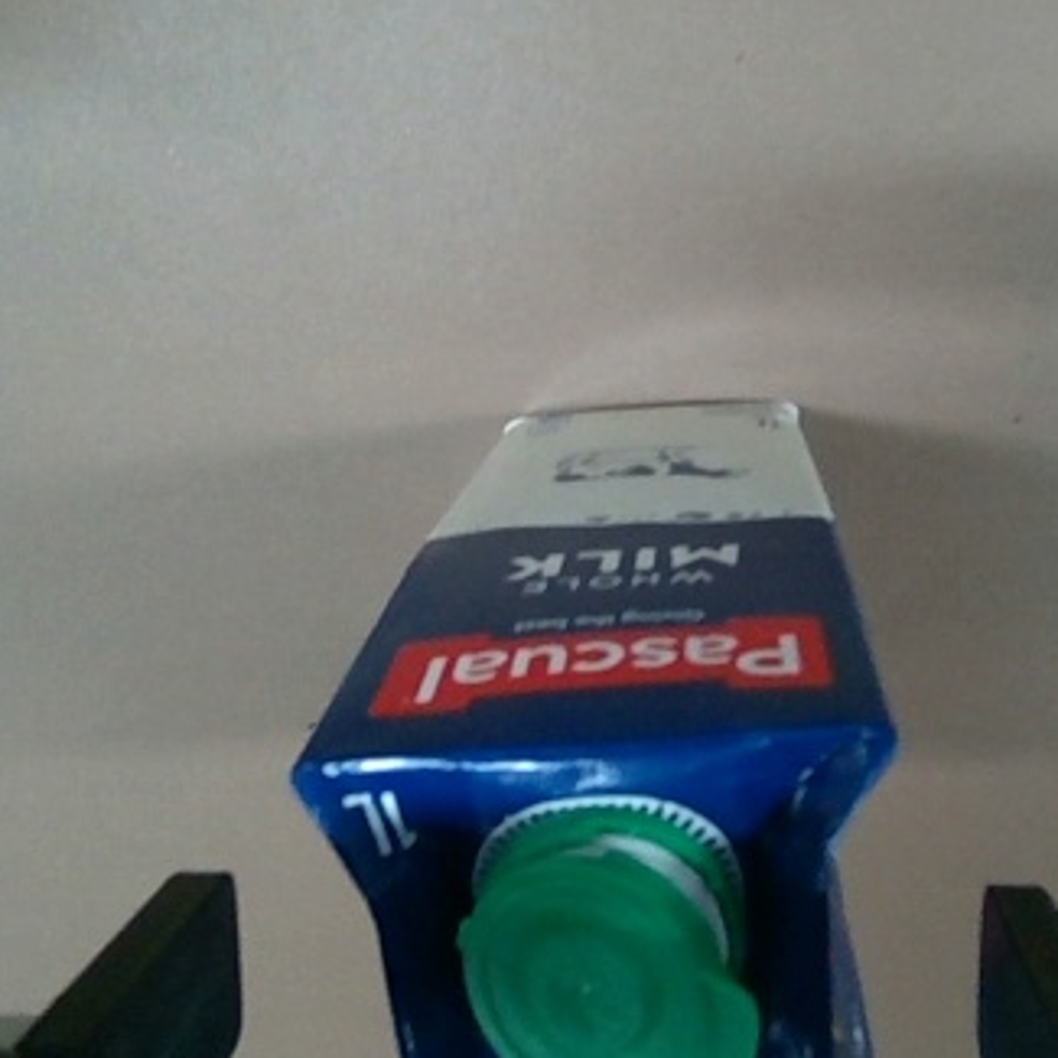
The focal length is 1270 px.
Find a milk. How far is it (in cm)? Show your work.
Position in the image: (616, 756)
Opposite edges: (321, 828), (848, 821)
Size in pixels = √((848 - 321)² + (828 - 821)²) = 527 px
Physical size ≈ 6.1 cm
Depth = focal length · physical size / size in pixels = 1270 · 6.1 / 527 = 14.7 cm
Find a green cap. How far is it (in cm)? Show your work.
Position in the image: (603, 984)
Opposite edges: (459, 925), (743, 983)
Size in pixels = √((743 - 459)² + (983 - 925)²) = 290 px
Physical size ≈ 3.1 cm
Depth = focal length · physical size / size in pixels = 1270 · 3.1 / 290 = 13.6 cm
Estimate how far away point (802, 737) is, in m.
0.144
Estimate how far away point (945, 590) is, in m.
0.341
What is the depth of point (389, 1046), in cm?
37.9
